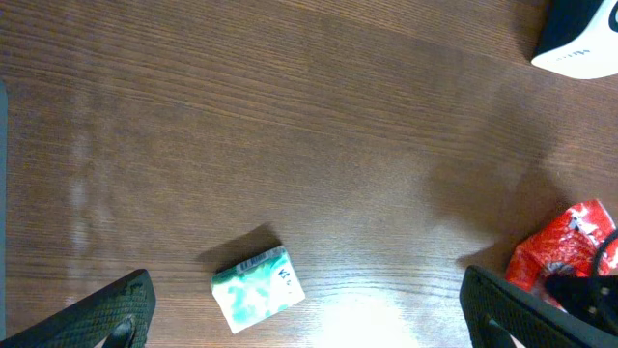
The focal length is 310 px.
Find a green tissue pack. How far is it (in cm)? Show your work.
Location: (256, 286)
Edges: (220, 306), (293, 270)
Apparent size = √((293 − 220)² + (306 − 270)²) = 81 px
Actual size ≈ 7.2 cm
Distance = focal length × actual size ÷ apparent size = 310 × 7.2 ÷ 81 = 27.6 cm
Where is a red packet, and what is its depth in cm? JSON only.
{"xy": [558, 250], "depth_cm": 35.1}
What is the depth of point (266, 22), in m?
0.269
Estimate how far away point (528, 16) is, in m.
0.324
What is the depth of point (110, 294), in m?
0.076
